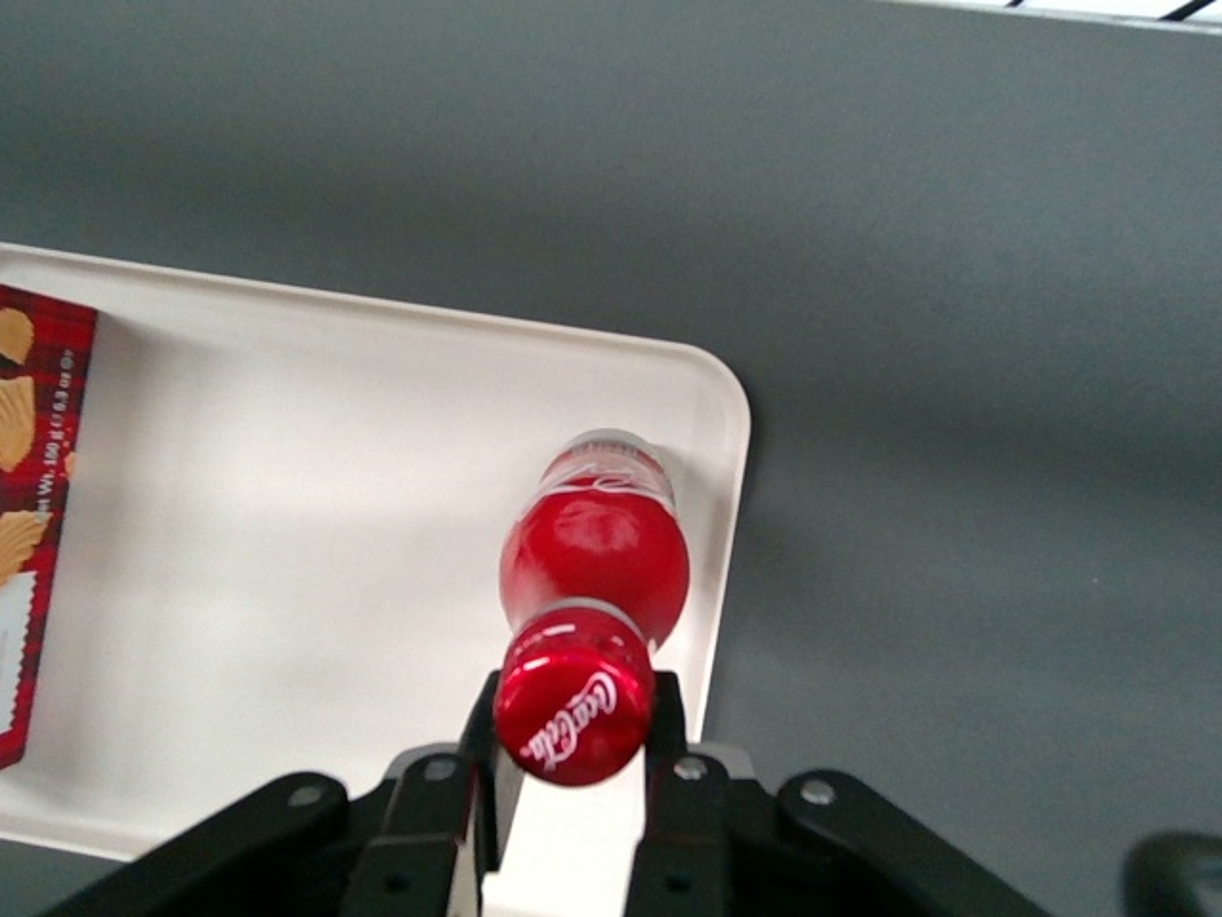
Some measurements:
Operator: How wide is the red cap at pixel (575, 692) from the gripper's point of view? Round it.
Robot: 3 cm
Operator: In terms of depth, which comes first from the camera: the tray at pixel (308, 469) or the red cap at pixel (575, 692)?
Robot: The red cap
